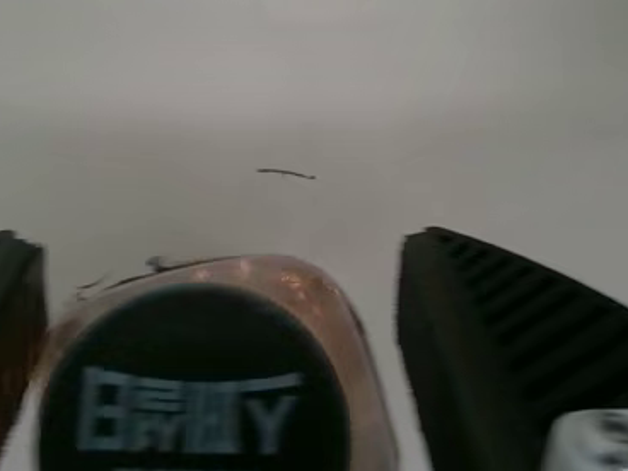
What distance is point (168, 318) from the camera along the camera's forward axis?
0.08m

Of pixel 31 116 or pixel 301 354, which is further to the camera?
pixel 31 116

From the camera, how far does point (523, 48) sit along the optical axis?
0.29 m

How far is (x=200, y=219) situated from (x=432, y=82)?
11.2 cm

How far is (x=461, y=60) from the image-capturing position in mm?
283

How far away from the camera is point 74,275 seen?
249 mm

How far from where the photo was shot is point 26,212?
9.96 inches

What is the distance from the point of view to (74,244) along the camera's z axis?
9.90 inches

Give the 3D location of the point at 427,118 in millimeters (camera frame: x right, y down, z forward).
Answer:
(46, -48, 275)

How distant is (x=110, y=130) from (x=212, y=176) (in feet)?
0.15

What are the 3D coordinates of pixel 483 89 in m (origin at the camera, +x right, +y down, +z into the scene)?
(0.071, -0.061, 0.281)

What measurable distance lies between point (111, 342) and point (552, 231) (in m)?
0.22

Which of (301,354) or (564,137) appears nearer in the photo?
(301,354)

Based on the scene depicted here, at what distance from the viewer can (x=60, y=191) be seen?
0.26 metres

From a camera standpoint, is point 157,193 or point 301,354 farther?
point 157,193

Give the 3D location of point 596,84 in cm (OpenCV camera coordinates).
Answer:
(11.9, -6.4, 28.5)

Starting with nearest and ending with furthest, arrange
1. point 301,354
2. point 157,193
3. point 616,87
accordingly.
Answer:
1. point 301,354
2. point 157,193
3. point 616,87

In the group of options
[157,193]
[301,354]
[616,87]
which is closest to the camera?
[301,354]

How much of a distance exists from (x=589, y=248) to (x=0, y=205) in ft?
0.76

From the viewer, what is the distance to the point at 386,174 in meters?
0.27

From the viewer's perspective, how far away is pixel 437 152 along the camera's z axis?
272mm

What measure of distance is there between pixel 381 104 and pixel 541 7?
87mm

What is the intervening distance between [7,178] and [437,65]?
0.18 meters
